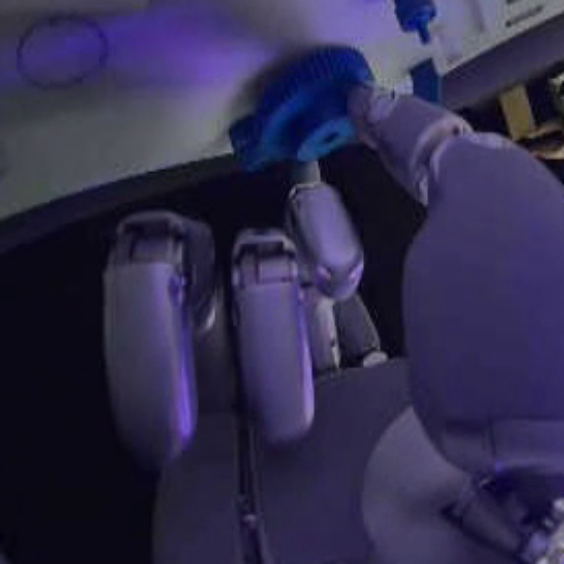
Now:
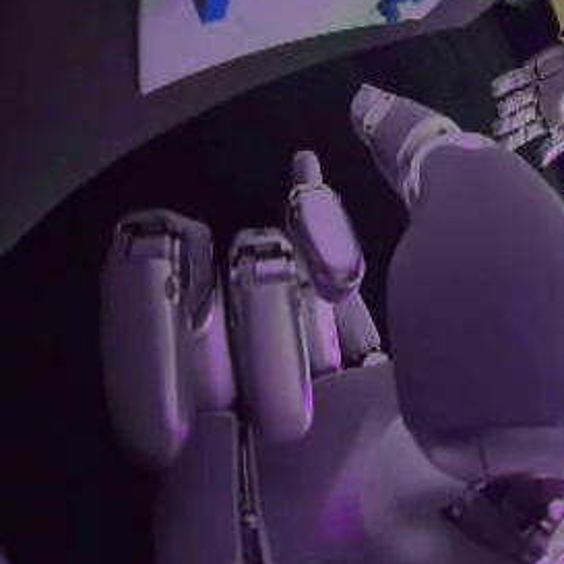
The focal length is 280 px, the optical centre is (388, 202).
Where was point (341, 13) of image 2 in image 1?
[167, 129]
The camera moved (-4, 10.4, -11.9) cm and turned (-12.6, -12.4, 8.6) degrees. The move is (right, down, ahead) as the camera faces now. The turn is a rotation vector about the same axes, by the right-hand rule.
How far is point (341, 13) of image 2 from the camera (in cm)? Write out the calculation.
Same point in image 1: (167, 129)
Lens distortion: too large to triangulate
Estimated depth ≈ 23.6 cm
